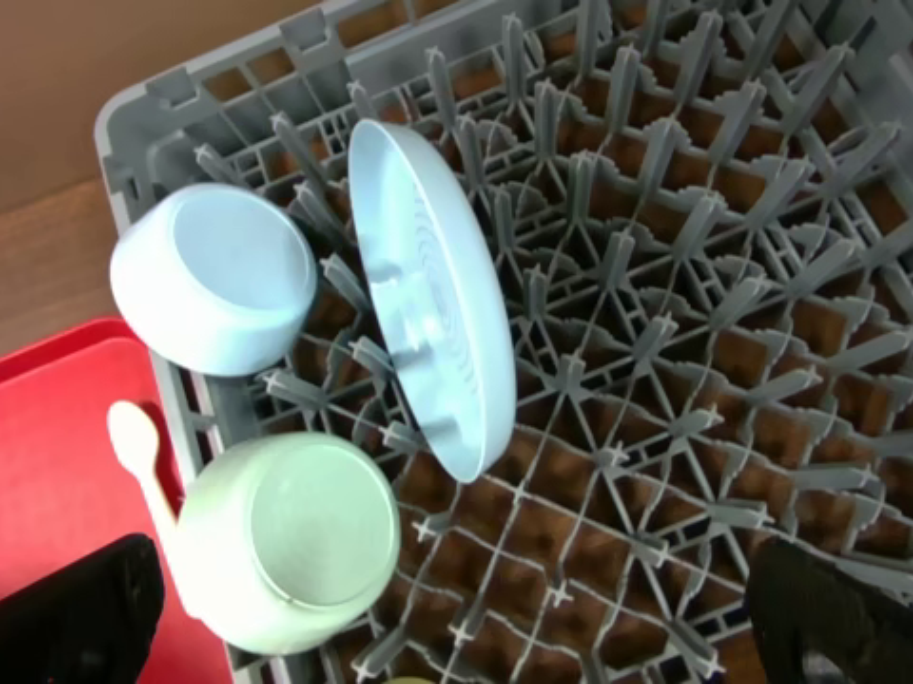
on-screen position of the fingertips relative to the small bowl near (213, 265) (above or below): below
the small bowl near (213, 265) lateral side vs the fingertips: left
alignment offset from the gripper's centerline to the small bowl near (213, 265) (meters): left: 0.13; down: 0.03
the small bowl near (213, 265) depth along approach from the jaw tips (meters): 0.25
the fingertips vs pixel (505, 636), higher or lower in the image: higher
